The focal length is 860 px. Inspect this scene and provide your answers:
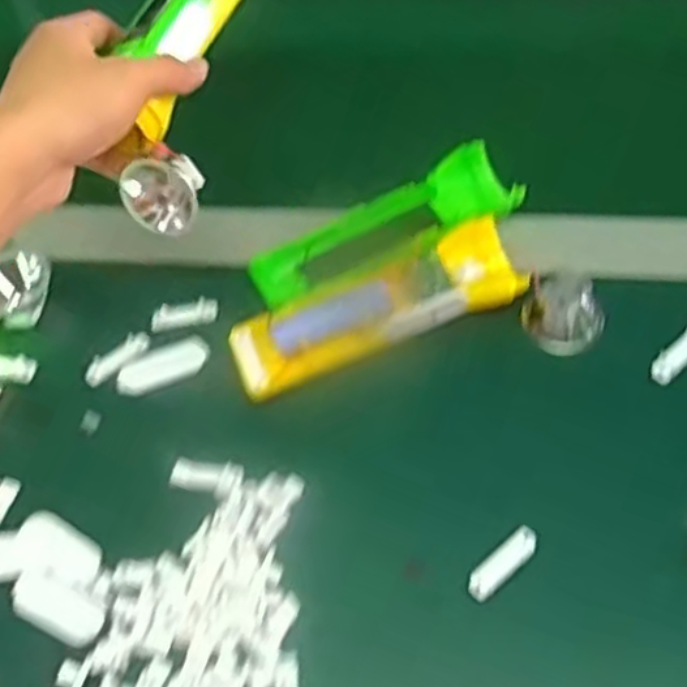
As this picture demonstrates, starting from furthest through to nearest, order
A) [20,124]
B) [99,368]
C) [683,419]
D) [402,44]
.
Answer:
[402,44], [99,368], [683,419], [20,124]

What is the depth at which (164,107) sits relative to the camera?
19.16 inches

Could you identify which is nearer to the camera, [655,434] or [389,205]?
[655,434]

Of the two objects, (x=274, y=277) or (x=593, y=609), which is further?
(x=274, y=277)

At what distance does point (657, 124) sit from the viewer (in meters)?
0.716

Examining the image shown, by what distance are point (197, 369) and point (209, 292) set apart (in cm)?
5.0

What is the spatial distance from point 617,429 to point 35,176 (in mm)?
312

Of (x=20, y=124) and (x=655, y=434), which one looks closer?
(x=20, y=124)

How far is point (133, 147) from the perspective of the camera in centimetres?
49.2

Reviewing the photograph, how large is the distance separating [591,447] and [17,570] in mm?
297

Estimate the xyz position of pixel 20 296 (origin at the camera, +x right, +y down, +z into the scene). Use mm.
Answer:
(-189, -27, 525)

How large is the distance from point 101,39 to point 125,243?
12.3 cm

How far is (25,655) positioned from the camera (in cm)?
41.3

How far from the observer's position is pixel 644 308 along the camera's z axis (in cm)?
46.5

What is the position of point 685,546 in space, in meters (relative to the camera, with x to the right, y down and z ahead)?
(0.168, 0.100, 0.411)

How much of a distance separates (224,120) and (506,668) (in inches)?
19.35

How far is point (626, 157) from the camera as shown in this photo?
723 millimetres

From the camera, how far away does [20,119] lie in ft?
1.284

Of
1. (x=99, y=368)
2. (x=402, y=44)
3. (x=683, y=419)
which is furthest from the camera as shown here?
(x=402, y=44)

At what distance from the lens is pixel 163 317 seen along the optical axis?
0.511 meters

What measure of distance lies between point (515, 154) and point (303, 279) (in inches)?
12.61

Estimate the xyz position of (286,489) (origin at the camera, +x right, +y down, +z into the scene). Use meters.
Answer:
(-0.029, 0.074, 0.441)

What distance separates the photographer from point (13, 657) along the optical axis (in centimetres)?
41.3
